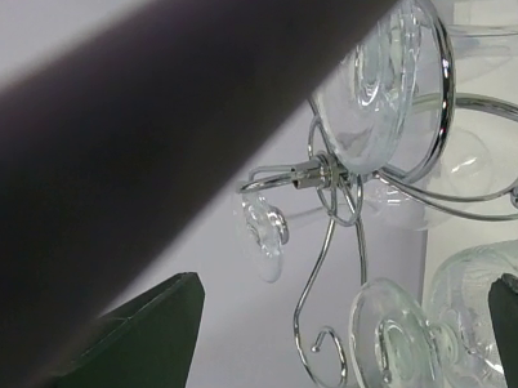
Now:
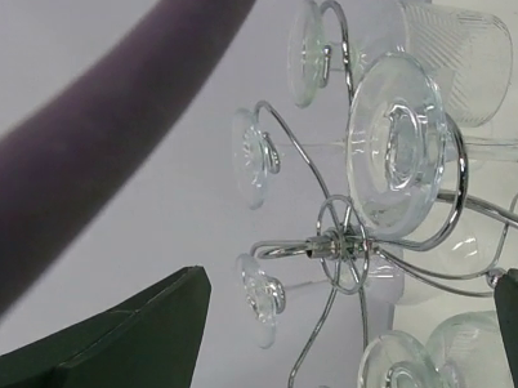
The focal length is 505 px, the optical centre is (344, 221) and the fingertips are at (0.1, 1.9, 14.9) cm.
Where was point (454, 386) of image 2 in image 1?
[459, 333]
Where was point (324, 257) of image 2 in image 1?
[316, 185]
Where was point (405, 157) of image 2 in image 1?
[371, 62]
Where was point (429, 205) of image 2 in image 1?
[401, 129]
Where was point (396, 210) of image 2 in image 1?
[367, 134]
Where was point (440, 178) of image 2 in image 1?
[408, 91]
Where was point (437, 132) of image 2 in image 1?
[401, 26]
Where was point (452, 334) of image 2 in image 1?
[460, 272]
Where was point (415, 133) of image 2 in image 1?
[378, 30]
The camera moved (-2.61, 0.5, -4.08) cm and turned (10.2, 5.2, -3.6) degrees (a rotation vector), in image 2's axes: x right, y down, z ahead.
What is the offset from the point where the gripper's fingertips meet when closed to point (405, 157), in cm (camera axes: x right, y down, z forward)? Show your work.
Match in image 1: (371, 62)
Lens distortion: small
With the camera's turn undone = (371, 62) rotated by (-10.2, -5.2, 3.6) degrees = (332, 157)
Disparity in x = 332 - 405 = -73 px
Pixels from centre = 332 - 344 = -12 px
Depth = (focal length * move right - pixels from centre * move ahead) / disparity = (505 * (-2.61) - (-12) * (-4.08)) / (-73) = (-1318.05 - 48.96) / (-73) = -1367.01 / (-73) = 18.7 cm
Right of the camera = (x - centre x) * depth / focal length = (405 - 344) * 18.7 / 505 = 2.3 cm
Down from the camera = (y - centre y) * depth / focal length = (157 - 221) * 18.7 / 505 = -2.4 cm
From the fingertips = (right, down, depth) - fingertips = (2.3, -2.4, 18.7) - (0.1, 1.9, 14.9) = (2.2, -4.3, 3.8) cm
Would closing now pinch that exact spot? no
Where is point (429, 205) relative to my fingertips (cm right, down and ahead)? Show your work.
Match in image 1: (401, 129)
Lens distortion: small
With the camera's turn undone = (401, 129) rotated by (-10.2, -5.2, 3.6) degrees = (357, 222)
Disparity in x = 357 - 429 = -72 px
Pixels from centre = 357 - 344 = 13 px
Depth = (focal length * move right - pixels from centre * move ahead) / disparity = (505 * (-2.61) - 13 * (-4.08)) / (-72) = (-1318.05 - (-53.04)) / (-72) = -1265.01 / (-72) = 17.6 cm
Right of the camera = (x - centre x) * depth / focal length = (429 - 344) * 17.6 / 505 = 3.0 cm
Down from the camera = (y - centre y) * depth / focal length = (205 - 221) * 17.6 / 505 = -0.6 cm
From the fingertips = (right, down, depth) - fingertips = (3.0, -0.6, 17.6) - (0.1, 1.9, 14.9) = (2.9, -2.5, 2.7) cm
Would closing now pinch that exact spot? no
